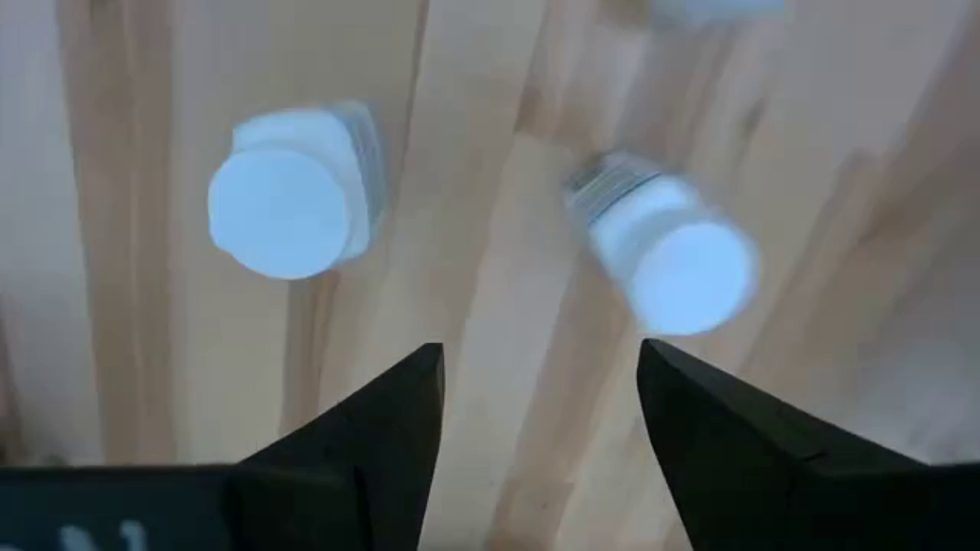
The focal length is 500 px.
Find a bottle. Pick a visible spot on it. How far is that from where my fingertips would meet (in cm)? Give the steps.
Where the fingertips would meet: pixel (546, 363), depth ≈ 10.9 cm
Bottle: pixel (676, 253), depth ≈ 15.1 cm
Ahead = object depth - fingertip depth = 15.1 - 10.9 = 4.2 cm
Right of the fingertips ≈ 4.4 cm
Down from the fingertips ≈ -2.6 cm
Distance = √(ahead² + right² + down²) = √(4.2² + 4.4² + (-2.6)²) = 6.6 cm
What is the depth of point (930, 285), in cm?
26.9
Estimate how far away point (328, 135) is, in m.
0.145
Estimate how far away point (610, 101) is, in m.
0.211
